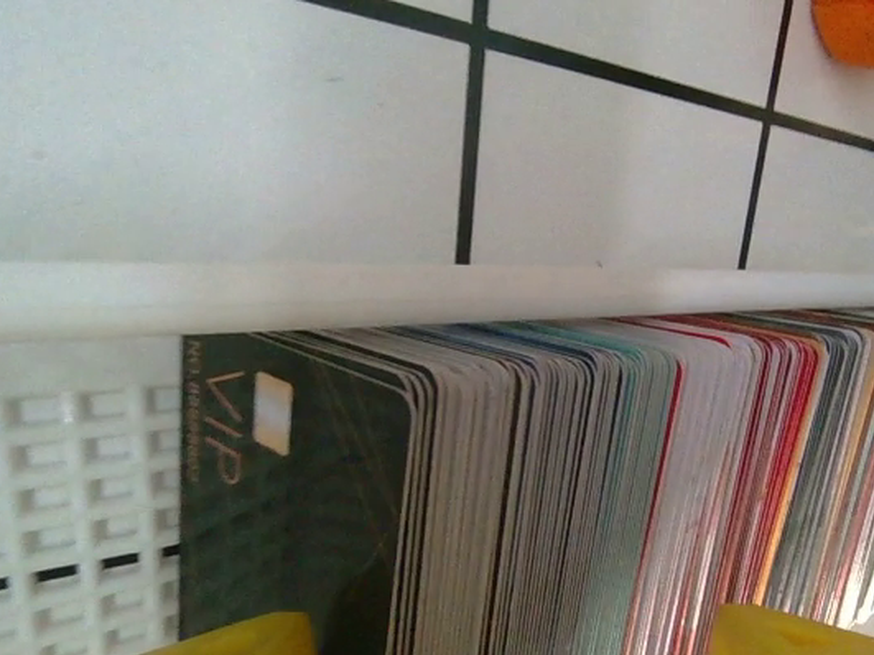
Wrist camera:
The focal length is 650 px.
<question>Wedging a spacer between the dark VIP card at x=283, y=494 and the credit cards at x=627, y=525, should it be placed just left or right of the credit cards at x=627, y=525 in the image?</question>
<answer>left</answer>
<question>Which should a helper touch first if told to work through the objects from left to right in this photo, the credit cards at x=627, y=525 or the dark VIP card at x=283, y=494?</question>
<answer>the dark VIP card</answer>
